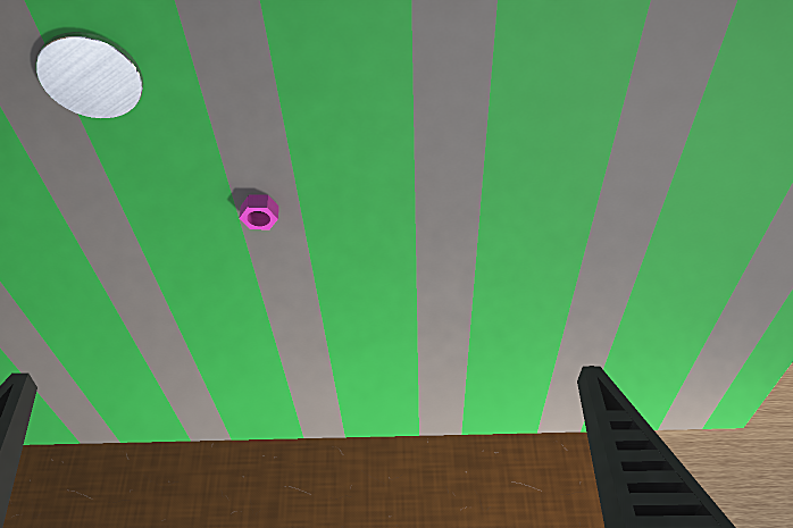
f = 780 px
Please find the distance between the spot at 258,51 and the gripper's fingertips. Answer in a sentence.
The gap from the gripper tips to the spot at 258,51 is around 8.6 centimeters.
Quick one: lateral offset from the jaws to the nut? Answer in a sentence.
To be in line with the nut, the fingertips should slide 1.9 centimeters to the left.
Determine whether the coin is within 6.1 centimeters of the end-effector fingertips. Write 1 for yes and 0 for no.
0
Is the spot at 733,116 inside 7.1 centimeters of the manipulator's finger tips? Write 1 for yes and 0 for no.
0
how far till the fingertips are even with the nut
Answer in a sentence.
The remaining forward travel before the fingers are even with the nut is 8.6 centimeters.
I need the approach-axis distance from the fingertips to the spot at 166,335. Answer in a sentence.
Along where the gripper points, the separation between its tips and the spot at 166,335 is 9.2 centimeters.
